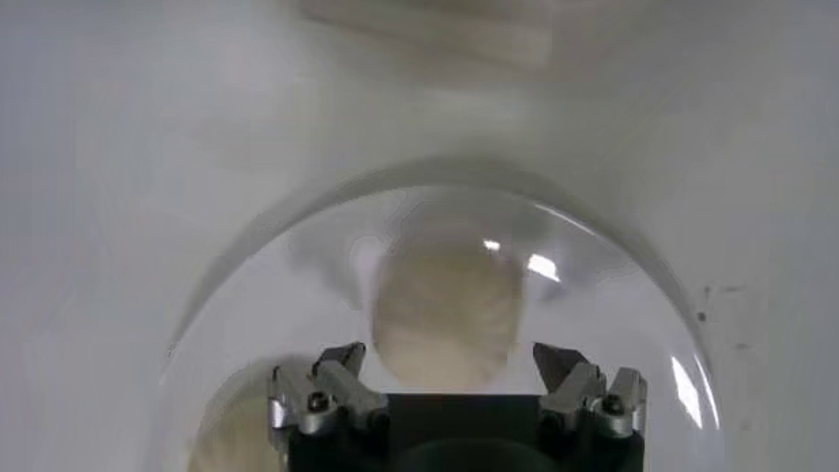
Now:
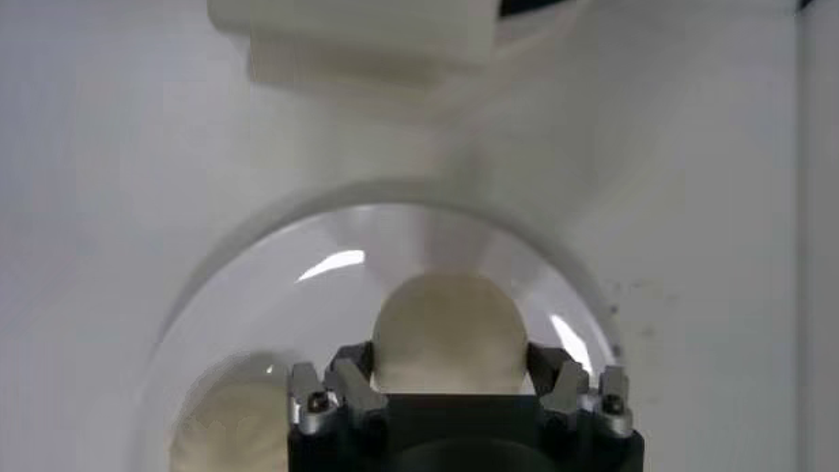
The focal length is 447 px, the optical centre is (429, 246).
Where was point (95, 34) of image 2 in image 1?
out of view
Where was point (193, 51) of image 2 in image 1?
out of view
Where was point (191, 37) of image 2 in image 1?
out of view
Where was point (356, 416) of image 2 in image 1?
on the gripper
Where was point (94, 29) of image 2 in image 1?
out of view
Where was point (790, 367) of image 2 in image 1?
out of view
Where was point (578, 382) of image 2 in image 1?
on the gripper
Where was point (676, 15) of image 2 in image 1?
out of view
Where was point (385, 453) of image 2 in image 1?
on the gripper
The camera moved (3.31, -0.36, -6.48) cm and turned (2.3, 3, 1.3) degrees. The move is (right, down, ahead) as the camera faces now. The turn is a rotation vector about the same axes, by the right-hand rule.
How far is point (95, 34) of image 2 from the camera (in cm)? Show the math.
Match in image 1: out of view, so can't triangulate
Depth ≈ 31.8 cm
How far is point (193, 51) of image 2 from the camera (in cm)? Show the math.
Match in image 1: out of view, so can't triangulate
Depth ≈ 32.4 cm
